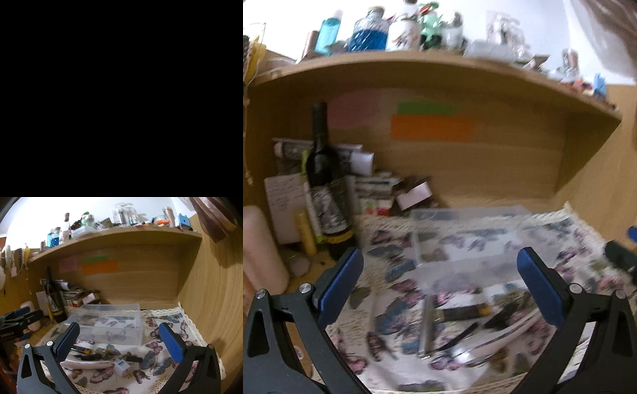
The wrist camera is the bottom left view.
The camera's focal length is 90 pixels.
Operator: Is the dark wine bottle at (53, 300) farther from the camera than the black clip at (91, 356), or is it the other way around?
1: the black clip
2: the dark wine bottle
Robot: 2
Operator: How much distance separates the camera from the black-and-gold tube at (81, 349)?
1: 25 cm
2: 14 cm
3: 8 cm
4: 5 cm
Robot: 1
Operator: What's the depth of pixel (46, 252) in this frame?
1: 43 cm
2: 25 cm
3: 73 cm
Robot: 2
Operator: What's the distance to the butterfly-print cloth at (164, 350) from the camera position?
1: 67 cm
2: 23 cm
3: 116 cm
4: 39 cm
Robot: 2
